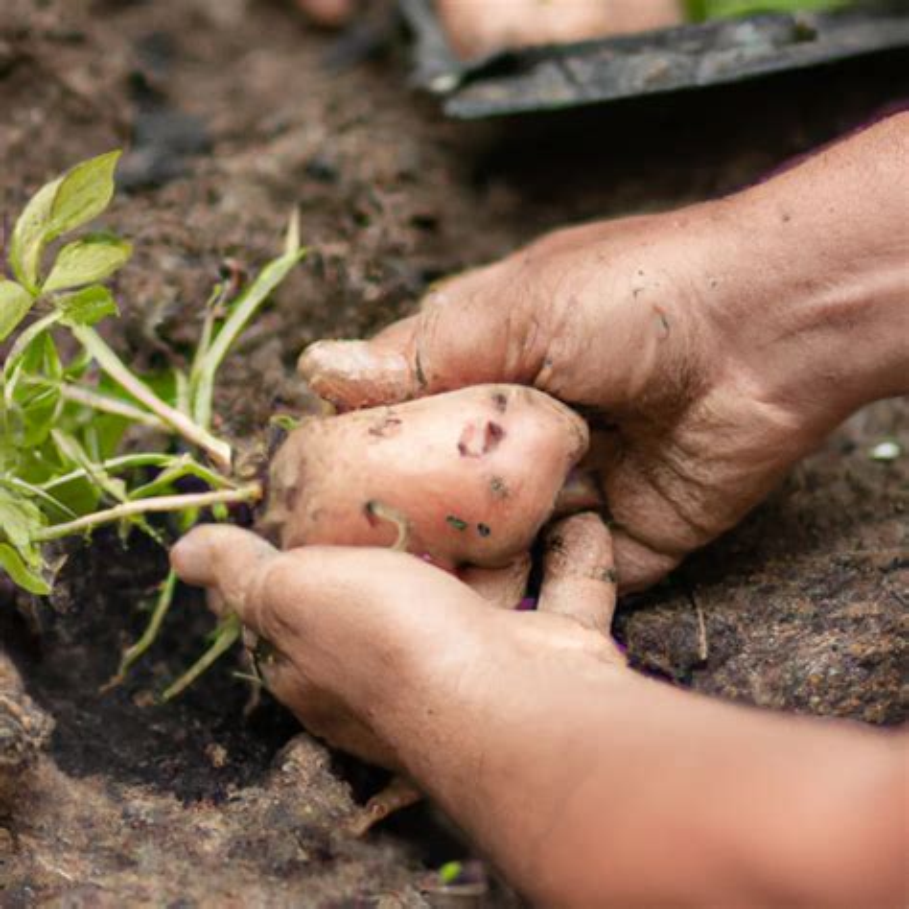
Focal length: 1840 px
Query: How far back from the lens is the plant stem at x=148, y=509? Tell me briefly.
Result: I'd say 59.7 centimeters.
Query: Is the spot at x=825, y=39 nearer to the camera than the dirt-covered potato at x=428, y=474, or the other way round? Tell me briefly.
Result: Pretty sure it's the dirt-covered potato at x=428, y=474.
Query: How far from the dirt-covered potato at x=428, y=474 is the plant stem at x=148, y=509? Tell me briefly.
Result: Around 9.9 centimeters.
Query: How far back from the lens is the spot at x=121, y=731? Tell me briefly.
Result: I'd estimate 61.4 centimeters.
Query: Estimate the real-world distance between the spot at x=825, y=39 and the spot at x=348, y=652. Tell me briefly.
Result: That's roughly 36.7 centimeters.
